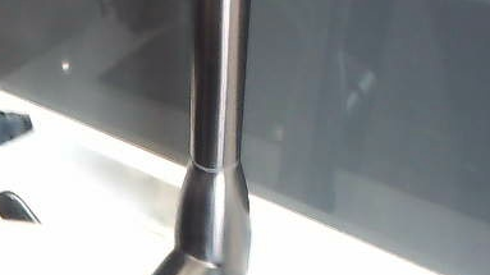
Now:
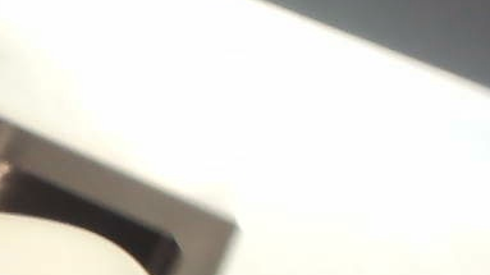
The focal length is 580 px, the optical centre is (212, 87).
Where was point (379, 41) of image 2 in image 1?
out of view
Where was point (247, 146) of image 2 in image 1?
out of view
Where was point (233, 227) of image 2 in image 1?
out of view
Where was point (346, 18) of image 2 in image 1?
out of view
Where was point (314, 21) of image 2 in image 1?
out of view
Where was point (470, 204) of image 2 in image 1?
out of view
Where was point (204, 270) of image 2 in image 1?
out of view
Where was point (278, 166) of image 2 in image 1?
out of view
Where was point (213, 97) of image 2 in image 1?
out of view
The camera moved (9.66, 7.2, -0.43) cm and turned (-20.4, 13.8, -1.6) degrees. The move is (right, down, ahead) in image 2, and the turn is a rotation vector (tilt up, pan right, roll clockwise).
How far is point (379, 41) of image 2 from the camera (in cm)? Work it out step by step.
In image 1: out of view, so can't triangulate
Depth ≈ 33.9 cm
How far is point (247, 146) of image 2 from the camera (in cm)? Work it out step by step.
In image 1: out of view, so can't triangulate
Depth ≈ 35.9 cm
